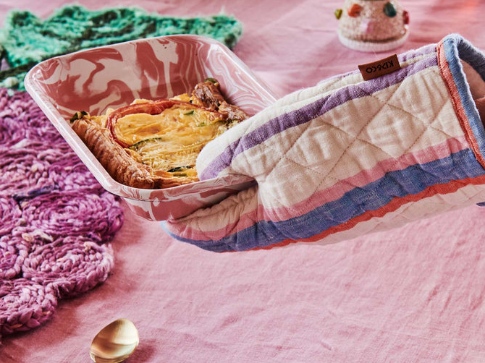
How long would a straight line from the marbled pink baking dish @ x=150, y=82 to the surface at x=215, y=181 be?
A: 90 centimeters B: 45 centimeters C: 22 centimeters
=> C
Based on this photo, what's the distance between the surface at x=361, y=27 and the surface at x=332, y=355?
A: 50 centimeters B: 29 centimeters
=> A
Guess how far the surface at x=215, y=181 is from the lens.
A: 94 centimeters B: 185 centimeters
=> A
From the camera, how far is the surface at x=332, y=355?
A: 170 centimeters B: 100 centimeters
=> B
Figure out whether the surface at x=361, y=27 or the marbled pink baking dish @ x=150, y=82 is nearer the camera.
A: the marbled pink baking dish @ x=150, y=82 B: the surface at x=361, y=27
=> A
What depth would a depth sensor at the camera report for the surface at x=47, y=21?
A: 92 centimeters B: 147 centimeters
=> B
